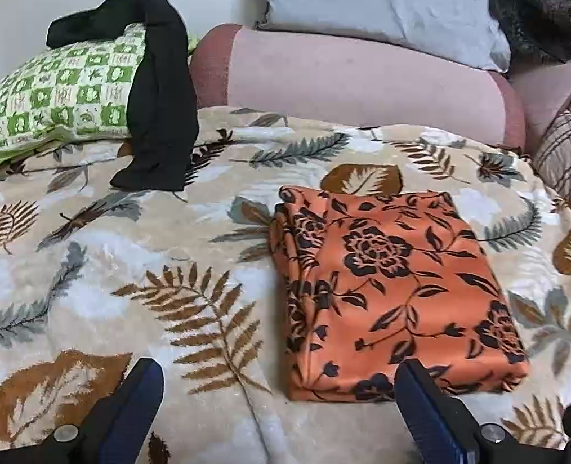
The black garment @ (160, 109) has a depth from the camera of 20.5 in.
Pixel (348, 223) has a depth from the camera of 14.1 in.
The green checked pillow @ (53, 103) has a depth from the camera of 18.1 in.
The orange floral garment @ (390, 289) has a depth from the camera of 11.7 in.
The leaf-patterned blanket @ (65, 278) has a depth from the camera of 11.8 in.
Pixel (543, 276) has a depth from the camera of 15.3 in.
